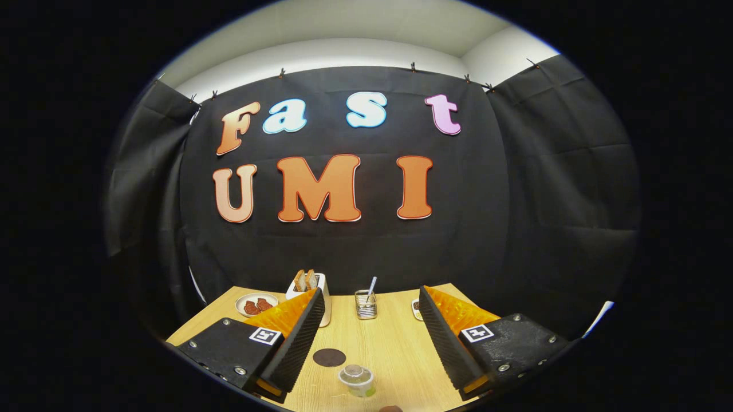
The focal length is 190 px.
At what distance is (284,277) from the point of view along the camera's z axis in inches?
28.44

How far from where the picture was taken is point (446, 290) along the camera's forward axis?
715 millimetres

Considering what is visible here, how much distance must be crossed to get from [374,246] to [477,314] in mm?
645

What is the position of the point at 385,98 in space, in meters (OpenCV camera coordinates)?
(0.061, -0.607, 0.712)

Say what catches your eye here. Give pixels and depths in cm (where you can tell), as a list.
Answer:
- small clear plastic cup (357,380)
- white utensil (373,285): 61.2 cm
- dark round coaster (329,357)

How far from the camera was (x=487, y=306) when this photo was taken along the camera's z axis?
0.789 metres

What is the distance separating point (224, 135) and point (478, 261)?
146.9 centimetres

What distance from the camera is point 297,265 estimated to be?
71.8 cm

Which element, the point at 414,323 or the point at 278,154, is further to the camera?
the point at 278,154

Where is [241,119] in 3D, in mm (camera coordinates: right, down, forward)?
(-658, -548, 661)

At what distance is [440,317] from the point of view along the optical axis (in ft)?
0.297

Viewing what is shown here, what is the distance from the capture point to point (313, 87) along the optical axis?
68.3cm

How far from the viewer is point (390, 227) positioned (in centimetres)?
72.2

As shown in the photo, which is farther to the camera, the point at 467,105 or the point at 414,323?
the point at 467,105

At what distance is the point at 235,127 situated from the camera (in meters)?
0.662

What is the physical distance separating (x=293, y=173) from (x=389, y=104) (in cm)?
54.8

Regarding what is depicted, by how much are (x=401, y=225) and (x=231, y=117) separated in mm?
1078

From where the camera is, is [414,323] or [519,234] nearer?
[414,323]
